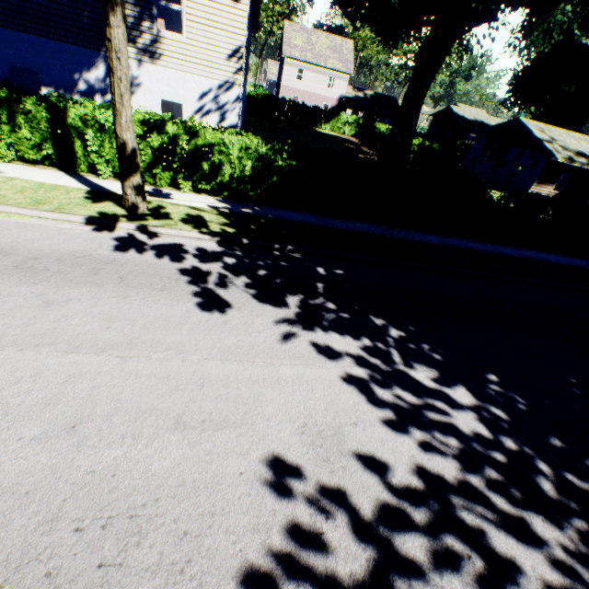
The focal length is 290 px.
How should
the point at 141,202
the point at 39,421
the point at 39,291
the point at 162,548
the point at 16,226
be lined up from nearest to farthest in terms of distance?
the point at 162,548 < the point at 39,421 < the point at 39,291 < the point at 16,226 < the point at 141,202

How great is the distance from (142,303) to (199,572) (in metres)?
4.35

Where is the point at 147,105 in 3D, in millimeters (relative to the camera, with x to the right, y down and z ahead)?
(-5806, -7480, 11648)

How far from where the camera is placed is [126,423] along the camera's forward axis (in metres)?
3.89

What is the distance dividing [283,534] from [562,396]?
641 centimetres

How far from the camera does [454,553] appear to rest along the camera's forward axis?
137 inches

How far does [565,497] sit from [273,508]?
14.3 feet

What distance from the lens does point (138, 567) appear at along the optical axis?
2.86m

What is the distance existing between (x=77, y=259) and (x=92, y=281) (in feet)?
3.13

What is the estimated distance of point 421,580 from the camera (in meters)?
3.21

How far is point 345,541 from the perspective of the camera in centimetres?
337

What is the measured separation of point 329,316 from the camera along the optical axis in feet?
22.0

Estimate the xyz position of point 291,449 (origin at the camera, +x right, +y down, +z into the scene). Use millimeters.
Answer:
(-45, 2145, 4074)

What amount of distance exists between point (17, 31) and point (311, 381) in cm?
1512

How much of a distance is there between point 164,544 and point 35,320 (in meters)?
4.11

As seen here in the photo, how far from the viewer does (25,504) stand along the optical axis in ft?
9.98

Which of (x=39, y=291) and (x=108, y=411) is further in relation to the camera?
(x=39, y=291)

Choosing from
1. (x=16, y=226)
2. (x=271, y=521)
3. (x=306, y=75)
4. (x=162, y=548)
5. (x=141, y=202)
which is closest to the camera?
(x=162, y=548)

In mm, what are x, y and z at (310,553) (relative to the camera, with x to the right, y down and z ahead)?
(176, 2830, 3217)

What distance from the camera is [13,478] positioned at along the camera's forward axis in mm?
3193

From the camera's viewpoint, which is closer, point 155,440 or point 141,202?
point 155,440

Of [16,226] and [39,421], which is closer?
[39,421]

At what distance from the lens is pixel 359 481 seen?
3.92m
